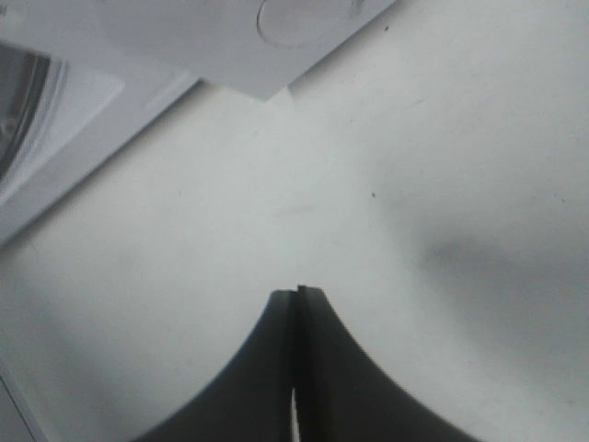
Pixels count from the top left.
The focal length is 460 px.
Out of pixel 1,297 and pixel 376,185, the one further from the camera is pixel 1,297.
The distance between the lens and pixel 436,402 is seventeen centimetres.
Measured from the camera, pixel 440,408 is seventeen centimetres away.
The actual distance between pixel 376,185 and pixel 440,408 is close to nine centimetres.
